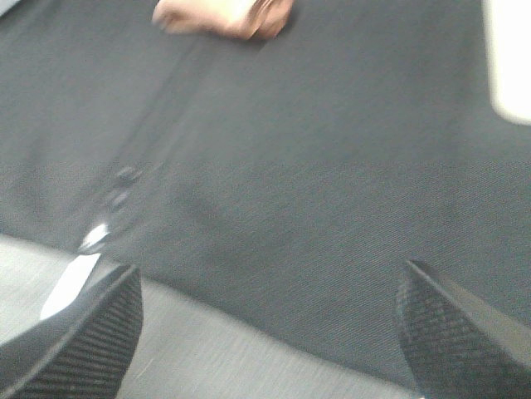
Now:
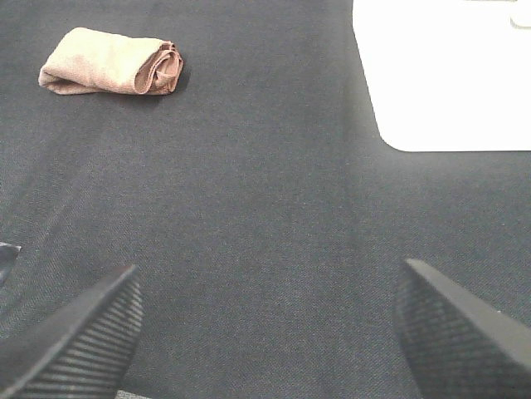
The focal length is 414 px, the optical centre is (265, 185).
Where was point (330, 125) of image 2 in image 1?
[444, 81]
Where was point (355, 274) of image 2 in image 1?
[447, 246]
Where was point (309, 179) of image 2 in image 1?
[412, 140]
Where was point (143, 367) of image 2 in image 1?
[234, 297]
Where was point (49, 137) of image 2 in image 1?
[163, 73]
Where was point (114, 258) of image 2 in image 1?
[214, 196]
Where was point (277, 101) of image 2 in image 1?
[388, 49]
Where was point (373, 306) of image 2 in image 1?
[461, 280]
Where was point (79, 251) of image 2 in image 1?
[185, 186]
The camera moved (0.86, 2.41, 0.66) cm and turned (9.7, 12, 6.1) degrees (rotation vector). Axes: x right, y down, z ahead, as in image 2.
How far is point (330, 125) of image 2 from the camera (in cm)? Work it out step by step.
Same point in image 1: (444, 81)
Lens distortion: small
With the camera's turn undone = (444, 81) rotated by (-9.7, -12, -6.1) degrees = (338, 145)
Shift in y = 145 − 125 = 20 px
Pixels from centre = 145 − 185 = -40 px
Depth = (focal length × move down − pixels from centre × move ahead) / shift = (414 × 2.41 − (-40) × 0.66) / 20 = (997.74 − (-26.4)) / 20 = 1024.14 / 20 = 51.2 cm
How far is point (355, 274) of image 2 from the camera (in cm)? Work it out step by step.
Same point in image 1: (447, 246)
Lens distortion: small
With the camera's turn undone = (447, 246) rotated by (-9.7, -12, -6.1) degrees = (364, 299)
Shift in y = 299 − 274 = 25 px
Pixels from centre = 299 − 185 = 114 px
Depth = (focal length × move down − pixels from centre × move ahead) / shift = (414 × 2.41 − 114 × 0.66) / 25 = (997.74 − 75.24) / 25 = 922.5 / 25 = 36.9 cm
